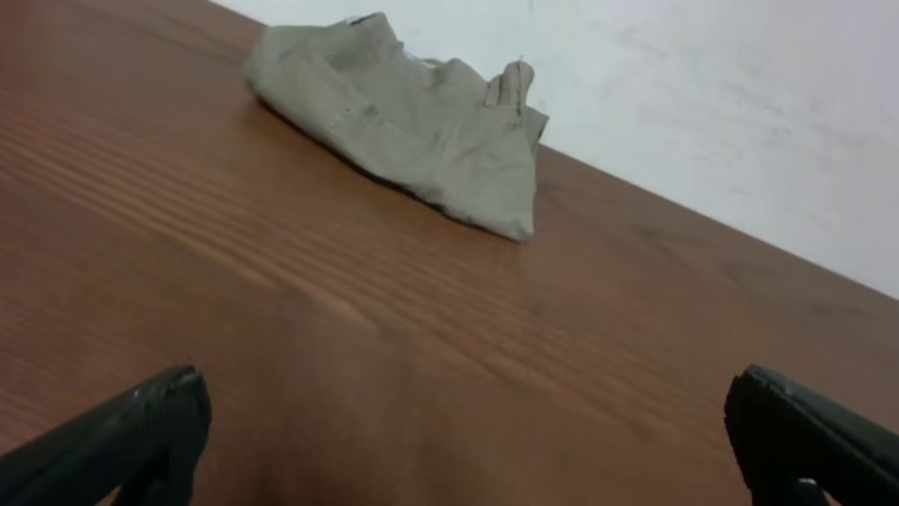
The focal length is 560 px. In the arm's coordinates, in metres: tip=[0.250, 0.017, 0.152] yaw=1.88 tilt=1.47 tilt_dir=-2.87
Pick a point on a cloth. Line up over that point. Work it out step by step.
Cloth: pixel (440, 130)
Spot straight below the gripper: below the image
Error right in the image ≈ 0.019 m
Error up in the image ≈ 0.357 m
Image right, in the arm's axes = (cos(yaw), sin(yaw)) = (cos(1.88), sin(1.88)) = (-0.304, 0.953)
Image up, in the arm's axes = (-sin(yaw), cos(yaw)) = (-0.953, -0.304)
Move = error right × image right + error up × image up = 0.019 × (-0.304, 0.953) + 0.357 × (-0.953, -0.304) = (-0.346, -0.090) m
Goal = tip + move = (0.250, 0.017) + (-0.346, -0.090) = (-0.096, -0.073) m
Length of the move = √((-0.346)² + (-0.090)²) = 0.358 m
Lined up before moving (within 0.02 m)? 0.358 ≥ 0.02, so no
